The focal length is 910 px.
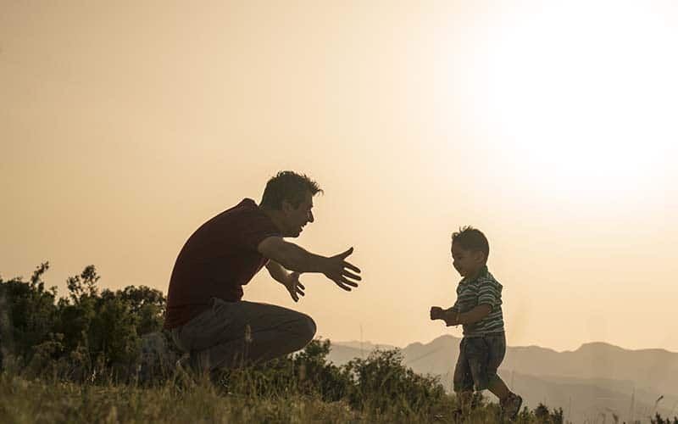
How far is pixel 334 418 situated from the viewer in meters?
6.45

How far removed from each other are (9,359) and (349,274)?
2.65 m

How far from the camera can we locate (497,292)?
30.7 feet

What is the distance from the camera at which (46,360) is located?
792cm

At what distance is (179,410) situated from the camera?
18.3 feet

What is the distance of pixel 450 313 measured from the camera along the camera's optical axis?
29.4 feet

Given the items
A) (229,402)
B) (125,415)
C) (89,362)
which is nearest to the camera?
(125,415)

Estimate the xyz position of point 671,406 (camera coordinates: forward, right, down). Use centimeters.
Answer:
(874, 319, 187)

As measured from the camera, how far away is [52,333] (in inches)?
1297

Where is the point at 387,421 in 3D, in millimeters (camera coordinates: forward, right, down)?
(6711, 359, 1540)

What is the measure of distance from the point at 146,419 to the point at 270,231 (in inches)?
123

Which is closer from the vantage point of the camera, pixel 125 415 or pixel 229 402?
pixel 125 415

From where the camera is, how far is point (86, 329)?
34062mm

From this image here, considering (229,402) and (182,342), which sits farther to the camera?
(182,342)

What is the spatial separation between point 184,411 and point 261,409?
0.94 meters

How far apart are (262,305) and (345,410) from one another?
1364mm

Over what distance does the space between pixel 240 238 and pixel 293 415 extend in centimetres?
241

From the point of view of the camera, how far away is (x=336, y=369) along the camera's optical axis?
35.1 metres

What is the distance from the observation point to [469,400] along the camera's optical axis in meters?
8.73

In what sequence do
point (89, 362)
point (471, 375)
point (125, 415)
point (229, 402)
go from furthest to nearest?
point (471, 375), point (89, 362), point (229, 402), point (125, 415)

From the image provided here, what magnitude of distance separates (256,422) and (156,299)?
39.9 metres

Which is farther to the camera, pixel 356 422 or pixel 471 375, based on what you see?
pixel 471 375

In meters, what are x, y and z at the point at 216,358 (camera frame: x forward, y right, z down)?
(8.08, -1.09, 1.30)
